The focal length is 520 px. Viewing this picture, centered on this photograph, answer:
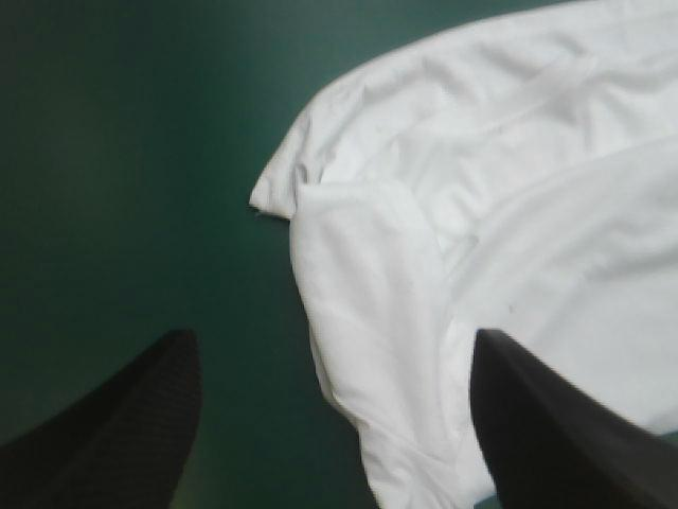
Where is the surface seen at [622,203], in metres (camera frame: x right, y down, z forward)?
(0.212, -0.019, 0.391)

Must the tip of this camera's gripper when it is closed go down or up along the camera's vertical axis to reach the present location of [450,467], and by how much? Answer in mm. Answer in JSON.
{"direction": "down", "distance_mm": 113}

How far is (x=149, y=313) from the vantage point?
1.240 ft

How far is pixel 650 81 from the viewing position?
41.2 centimetres

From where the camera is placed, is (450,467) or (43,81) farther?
(43,81)

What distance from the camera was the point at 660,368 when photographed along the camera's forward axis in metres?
0.358

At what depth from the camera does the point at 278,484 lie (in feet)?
1.152

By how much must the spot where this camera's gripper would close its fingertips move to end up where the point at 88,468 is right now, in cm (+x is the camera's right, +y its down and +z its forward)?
(-3.4, 0.0, -5.1)

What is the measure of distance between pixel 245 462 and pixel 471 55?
0.343m

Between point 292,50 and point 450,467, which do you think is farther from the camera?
point 292,50

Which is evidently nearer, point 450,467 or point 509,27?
point 450,467

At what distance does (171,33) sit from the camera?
1.417 feet

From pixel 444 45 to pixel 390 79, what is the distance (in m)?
0.050

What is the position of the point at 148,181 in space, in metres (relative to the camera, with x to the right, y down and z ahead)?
(-0.142, -0.036, 0.402)

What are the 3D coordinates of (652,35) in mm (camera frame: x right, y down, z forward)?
(252, -153, 420)

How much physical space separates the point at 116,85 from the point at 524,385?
1.360ft

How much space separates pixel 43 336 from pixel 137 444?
1.113 feet

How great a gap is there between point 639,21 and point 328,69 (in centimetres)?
25.0

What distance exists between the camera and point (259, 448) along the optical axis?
35.6cm

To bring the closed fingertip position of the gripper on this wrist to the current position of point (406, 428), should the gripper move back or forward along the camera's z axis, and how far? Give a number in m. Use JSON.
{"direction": "forward", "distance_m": 0.205}

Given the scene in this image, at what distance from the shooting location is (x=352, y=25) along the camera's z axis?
1.416ft

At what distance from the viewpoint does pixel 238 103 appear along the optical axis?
417 mm

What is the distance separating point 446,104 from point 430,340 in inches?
7.29

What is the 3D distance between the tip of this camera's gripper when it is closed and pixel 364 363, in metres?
0.221

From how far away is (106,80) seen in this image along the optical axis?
42.2 centimetres
